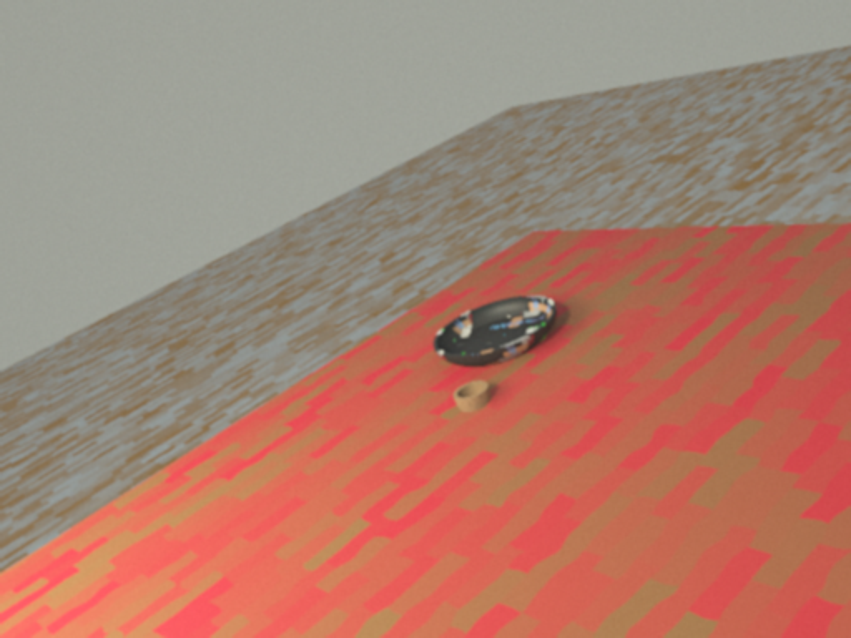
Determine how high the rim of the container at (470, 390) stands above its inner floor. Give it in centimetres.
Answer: approximately 0.9 centimetres
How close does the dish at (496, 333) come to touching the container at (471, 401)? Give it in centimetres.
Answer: approximately 3.6 centimetres
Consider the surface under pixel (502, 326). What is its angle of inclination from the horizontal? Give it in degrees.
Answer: approximately 1 deg
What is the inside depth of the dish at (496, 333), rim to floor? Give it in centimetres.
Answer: approximately 1.5 centimetres
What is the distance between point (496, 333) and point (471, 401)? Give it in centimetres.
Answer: approximately 14.1 centimetres
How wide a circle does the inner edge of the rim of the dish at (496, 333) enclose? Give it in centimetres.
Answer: approximately 11.3 centimetres
